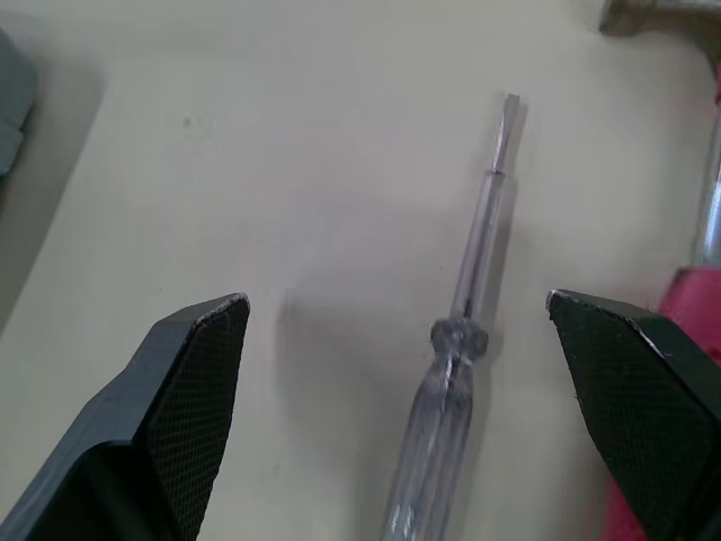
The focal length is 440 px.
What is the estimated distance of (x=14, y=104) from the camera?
12.8 centimetres

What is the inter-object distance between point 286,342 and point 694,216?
103 millimetres

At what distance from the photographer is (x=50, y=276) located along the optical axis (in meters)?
0.122

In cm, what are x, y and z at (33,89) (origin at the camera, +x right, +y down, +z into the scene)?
(-10.1, -5.5, 13.3)

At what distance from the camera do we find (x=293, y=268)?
0.114 meters

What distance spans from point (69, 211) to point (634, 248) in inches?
5.96

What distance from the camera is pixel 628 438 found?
0.072 m

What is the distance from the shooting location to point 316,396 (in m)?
0.106

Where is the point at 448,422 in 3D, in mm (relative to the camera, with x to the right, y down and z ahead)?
(18, 32, 94)

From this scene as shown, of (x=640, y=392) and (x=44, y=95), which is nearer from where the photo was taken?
(x=640, y=392)

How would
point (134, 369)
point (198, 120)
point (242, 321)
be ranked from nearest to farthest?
point (134, 369) < point (242, 321) < point (198, 120)

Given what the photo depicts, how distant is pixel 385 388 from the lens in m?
0.104

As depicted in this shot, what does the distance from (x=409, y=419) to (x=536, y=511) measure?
3.2 cm

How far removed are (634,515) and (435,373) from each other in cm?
4.3

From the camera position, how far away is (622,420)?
0.240 feet

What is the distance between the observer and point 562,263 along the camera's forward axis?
10.5cm

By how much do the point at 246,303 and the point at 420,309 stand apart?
0.041 meters

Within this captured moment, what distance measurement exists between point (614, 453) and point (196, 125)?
0.128m

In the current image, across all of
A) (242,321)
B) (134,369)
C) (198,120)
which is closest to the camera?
(134,369)

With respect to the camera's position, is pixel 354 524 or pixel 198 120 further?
pixel 198 120

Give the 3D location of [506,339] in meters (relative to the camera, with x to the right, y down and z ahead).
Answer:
(0.033, 0.016, 0.102)

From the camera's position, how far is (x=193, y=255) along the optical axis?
118mm

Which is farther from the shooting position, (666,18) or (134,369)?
(666,18)
